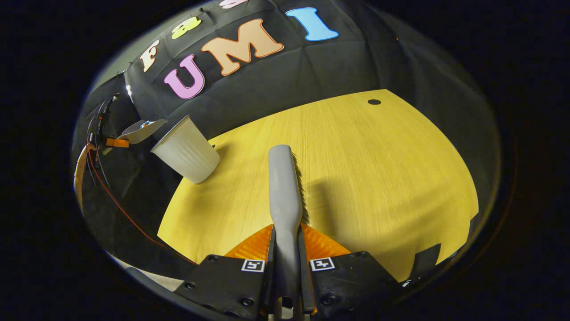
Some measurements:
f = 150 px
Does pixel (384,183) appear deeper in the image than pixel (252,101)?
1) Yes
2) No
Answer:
2) No
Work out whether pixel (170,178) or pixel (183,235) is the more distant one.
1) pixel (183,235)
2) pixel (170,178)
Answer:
2) pixel (170,178)
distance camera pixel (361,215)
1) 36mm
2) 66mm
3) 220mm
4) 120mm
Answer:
3) 220mm
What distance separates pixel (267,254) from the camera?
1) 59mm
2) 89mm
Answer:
2) 89mm
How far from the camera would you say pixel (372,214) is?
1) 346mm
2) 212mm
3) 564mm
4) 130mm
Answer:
2) 212mm
